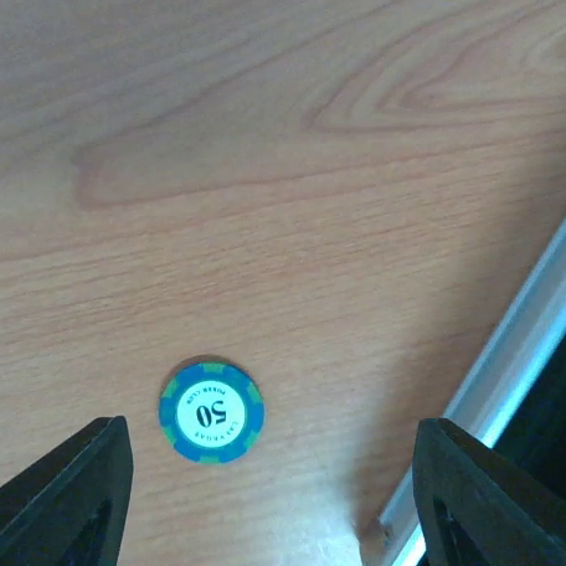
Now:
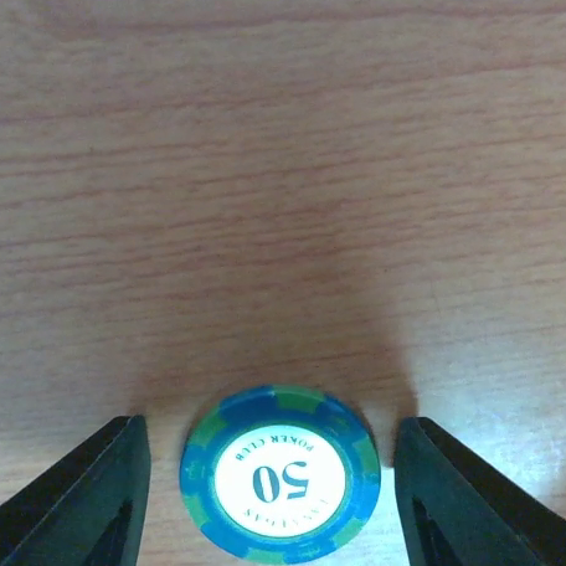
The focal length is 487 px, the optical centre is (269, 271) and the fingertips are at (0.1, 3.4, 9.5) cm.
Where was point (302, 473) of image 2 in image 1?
[221, 407]
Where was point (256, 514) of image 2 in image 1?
[201, 434]
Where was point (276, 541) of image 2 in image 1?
[213, 450]
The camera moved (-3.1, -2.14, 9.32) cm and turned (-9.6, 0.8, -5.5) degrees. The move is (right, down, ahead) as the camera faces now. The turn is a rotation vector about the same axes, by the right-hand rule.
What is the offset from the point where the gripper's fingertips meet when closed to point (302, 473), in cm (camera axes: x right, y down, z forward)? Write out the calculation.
In image 1: (221, 407)
Lens distortion: small
Corrected for the turn = (221, 407) rotated by (9.6, -0.8, 5.5) degrees = (207, 317)
Disparity in y = 317 - 473 = -156 px
Pixels from centre = 317 - 271 = 46 px
Depth = (focal length * move down - pixels from centre * move ahead) / disparity = (487 * (-2.14) - 46 * 9.32) / (-156) = (-1042.18 - 428.72) / (-156) = -1470.9 / (-156) = 9.4 cm
Right of the camera = (x - centre x) * depth / focal length = (302 - 269) * 9.4 / 487 = 0.6 cm
Down from the camera = (y - centre y) * depth / focal length = (473 - 271) * 9.4 / 487 = 3.9 cm
From the fingertips = (right, down, depth) - fingertips = (0.6, 3.9, 9.4) - (0.1, 3.4, 9.5) = (0.5, 0.5, -0.1) cm
Between the fingers? yes
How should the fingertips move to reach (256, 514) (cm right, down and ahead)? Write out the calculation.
In image 1: (201, 434)
Lens distortion: small
Corrected for the turn = (201, 434) rotated by (9.6, -0.8, 5.5) degrees = (186, 340)
Disparity in y = 340 - 514 = -174 px
Pixels from centre = 340 - 271 = 69 px
Depth = (focal length * move down - pixels from centre * move ahead) / disparity = (487 * (-2.14) - 69 * 9.32) / (-174) = (-1042.18 - 643.08) / (-174) = -1685.26 / (-174) = 9.7 cm
Right of the camera = (x - centre x) * depth / focal length = (256 - 269) * 9.7 / 487 = -0.3 cm
Down from the camera = (y - centre y) * depth / focal length = (514 - 271) * 9.7 / 487 = 4.8 cm
From the fingertips = (right, down, depth) - fingertips = (-0.3, 4.8, 9.7) - (0.1, 3.4, 9.5) = (-0.4, 1.4, 0.2) cm
Between the fingers? maybe
